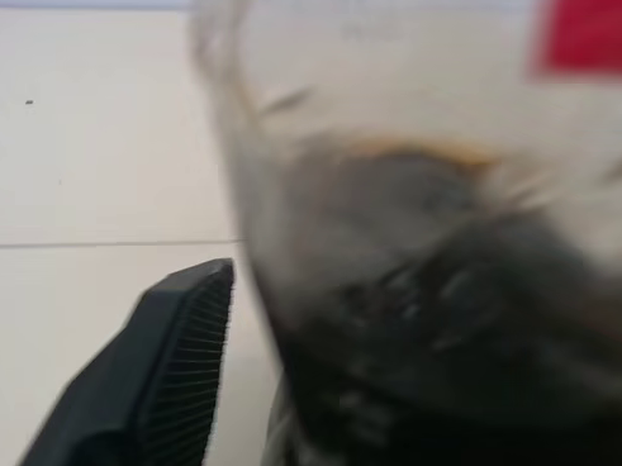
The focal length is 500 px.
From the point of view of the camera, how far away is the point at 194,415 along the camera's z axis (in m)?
0.074

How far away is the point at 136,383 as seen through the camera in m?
0.064

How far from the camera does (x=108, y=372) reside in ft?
0.212

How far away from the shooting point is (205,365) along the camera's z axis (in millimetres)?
80

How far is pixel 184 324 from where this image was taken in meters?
0.074

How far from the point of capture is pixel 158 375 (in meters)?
0.066
